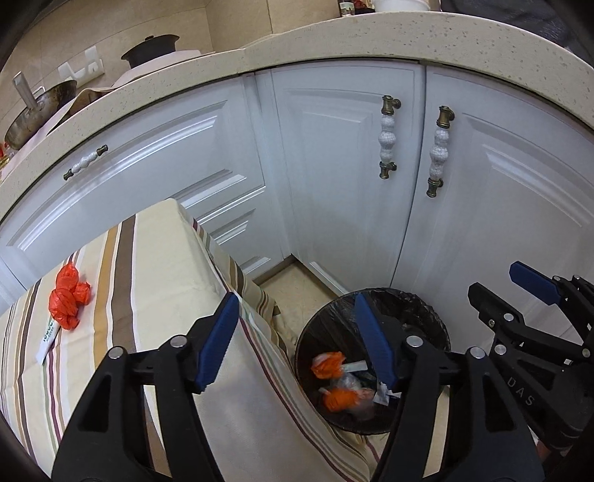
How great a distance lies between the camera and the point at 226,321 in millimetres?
97

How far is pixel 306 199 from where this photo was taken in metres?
0.558

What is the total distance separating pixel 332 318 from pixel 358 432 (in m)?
0.213

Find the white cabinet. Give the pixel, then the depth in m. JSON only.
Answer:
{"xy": [353, 185], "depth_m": 0.396}

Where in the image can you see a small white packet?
[48,336]

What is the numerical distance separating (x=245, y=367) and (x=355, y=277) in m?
0.459

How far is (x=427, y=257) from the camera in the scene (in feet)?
1.097

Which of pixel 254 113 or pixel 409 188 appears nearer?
pixel 409 188

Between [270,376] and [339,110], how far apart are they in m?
0.368

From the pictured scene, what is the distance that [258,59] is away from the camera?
0.358 metres

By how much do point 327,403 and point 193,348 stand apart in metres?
0.377

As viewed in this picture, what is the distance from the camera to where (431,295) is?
0.361 metres

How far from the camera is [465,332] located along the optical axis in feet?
1.041

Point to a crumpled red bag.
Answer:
(69, 297)

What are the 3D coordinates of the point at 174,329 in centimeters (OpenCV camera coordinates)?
(-9.8, 7.1, 15.3)

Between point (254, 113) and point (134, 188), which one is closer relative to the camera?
point (134, 188)

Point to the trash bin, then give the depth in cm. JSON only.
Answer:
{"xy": [427, 308], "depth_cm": 35.6}

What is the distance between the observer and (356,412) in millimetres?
315

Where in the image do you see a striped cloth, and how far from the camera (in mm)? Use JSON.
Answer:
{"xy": [156, 267], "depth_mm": 207}

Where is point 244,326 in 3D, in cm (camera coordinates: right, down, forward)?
(-5.2, 8.4, 20.7)

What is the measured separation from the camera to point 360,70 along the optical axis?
9.59 inches

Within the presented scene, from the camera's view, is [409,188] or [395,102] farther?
[409,188]
